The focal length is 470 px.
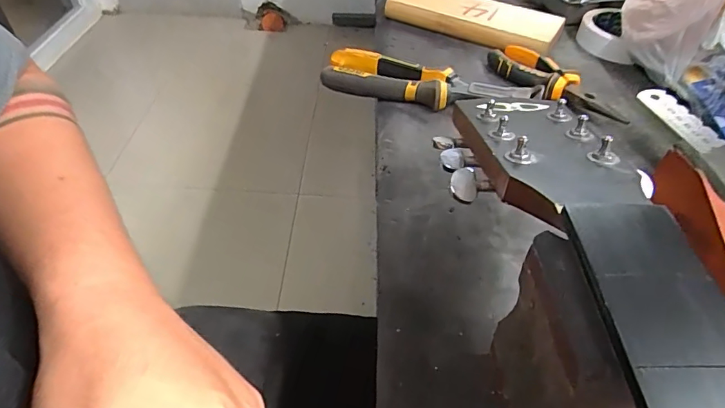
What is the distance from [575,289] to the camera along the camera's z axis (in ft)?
0.573

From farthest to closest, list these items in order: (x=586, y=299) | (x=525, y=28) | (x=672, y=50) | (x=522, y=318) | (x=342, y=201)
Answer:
(x=342, y=201) > (x=525, y=28) > (x=672, y=50) > (x=522, y=318) > (x=586, y=299)

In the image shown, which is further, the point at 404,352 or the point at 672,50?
the point at 672,50

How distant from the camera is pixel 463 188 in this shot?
0.849 ft

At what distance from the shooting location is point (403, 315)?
0.939 feet

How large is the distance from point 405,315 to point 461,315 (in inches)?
1.34

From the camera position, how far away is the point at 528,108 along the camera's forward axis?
32.4cm

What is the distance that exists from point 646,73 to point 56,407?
0.563 meters

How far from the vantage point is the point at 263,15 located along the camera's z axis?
7.839 feet

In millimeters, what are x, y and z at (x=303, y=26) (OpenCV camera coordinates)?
(-289, -874, 2294)

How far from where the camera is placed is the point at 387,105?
45.5 cm

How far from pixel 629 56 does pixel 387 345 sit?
425 mm

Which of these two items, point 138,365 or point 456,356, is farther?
point 456,356

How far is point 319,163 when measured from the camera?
6.285 ft

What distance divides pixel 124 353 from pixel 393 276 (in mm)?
163

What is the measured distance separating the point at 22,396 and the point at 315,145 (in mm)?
1728

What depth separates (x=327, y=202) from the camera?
1.470m

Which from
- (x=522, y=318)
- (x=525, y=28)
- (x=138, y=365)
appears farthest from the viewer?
(x=525, y=28)

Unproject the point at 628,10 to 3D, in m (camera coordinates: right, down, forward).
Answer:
(0.278, -0.203, 0.489)

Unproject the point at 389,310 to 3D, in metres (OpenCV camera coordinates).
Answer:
(0.017, 0.066, 0.289)

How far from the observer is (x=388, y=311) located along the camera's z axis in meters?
0.289

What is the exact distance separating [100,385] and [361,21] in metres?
2.099

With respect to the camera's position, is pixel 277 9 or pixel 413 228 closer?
pixel 413 228
